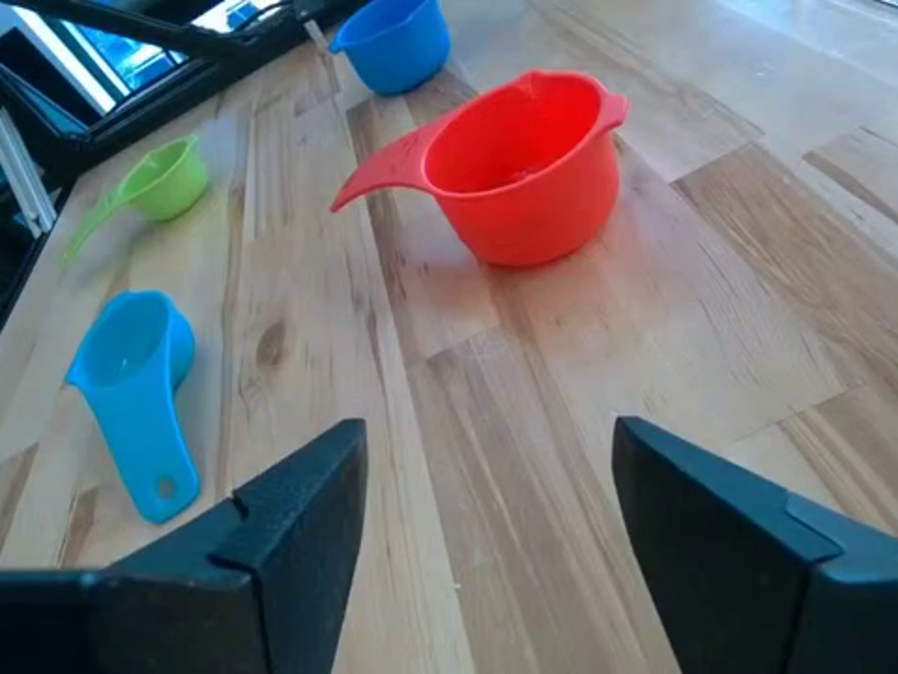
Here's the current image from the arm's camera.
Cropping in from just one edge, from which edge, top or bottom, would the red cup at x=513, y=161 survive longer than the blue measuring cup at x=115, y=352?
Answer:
Bottom
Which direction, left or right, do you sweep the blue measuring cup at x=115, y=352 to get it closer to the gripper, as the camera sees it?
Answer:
Right
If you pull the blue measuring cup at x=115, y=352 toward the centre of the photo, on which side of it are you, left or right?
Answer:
Right
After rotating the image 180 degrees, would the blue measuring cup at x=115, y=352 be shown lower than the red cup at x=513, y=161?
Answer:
No
